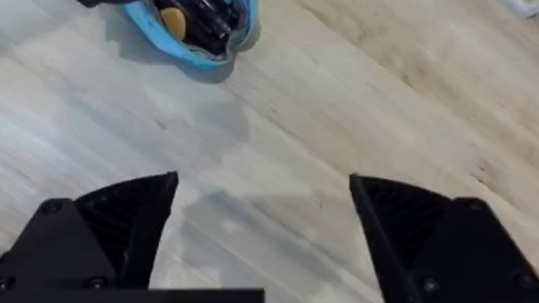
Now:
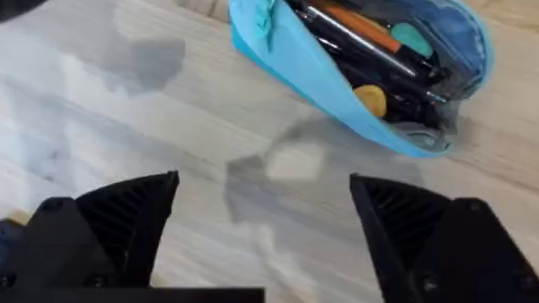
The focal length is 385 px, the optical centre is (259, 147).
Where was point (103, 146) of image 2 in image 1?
out of view
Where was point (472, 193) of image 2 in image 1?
[242, 124]
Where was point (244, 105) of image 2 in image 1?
[68, 4]
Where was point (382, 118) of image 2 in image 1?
[181, 40]
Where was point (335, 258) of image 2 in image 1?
[116, 156]
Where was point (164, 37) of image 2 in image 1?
out of view
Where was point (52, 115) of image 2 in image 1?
out of view
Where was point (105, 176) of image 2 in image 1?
out of view
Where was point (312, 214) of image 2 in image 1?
[105, 113]
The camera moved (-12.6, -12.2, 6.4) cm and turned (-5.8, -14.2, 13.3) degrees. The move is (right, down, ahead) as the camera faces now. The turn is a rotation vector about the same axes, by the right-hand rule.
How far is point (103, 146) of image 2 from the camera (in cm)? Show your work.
Match in image 1: out of view, so can't triangulate
Depth ≈ 41.9 cm
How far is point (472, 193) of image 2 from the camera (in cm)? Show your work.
Match in image 1: (242, 124)
Lens distortion: small
Without the rotation = (242, 124) rotated by (5.8, 14.2, -13.3) degrees = (328, 77)
Parallax in x = 328 - 472 = -144 px
Pixels from centre = 328 - 259 = 69 px
Depth = (focal length · move right - pixels from centre · move ahead) / parallax = (385 · (-12.6) - 69 · 6.4) / (-144) = (-4851 - 441.6) / (-144) = -5292.6 / (-144) = 36.8 cm
